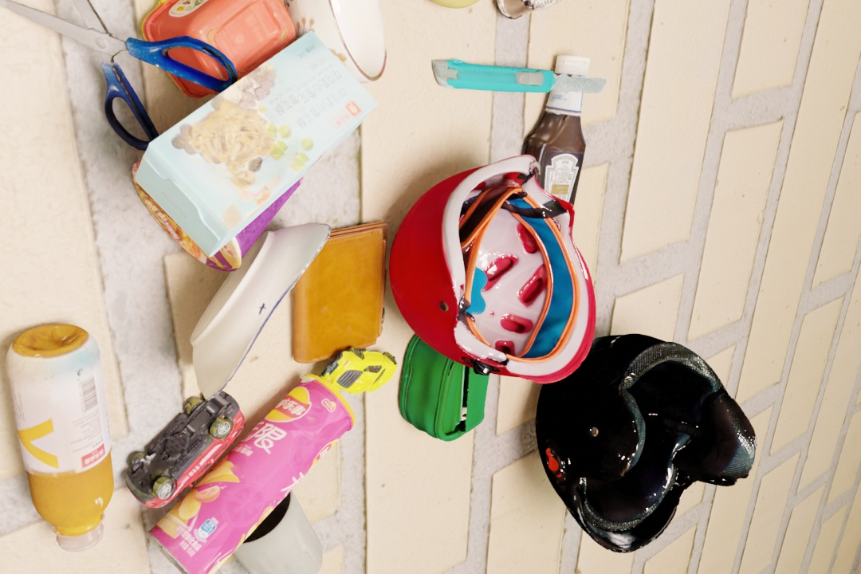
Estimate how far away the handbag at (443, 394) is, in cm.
85.0
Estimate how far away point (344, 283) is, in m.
0.711
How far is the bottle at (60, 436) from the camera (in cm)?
58.4
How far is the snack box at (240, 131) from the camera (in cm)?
51.3
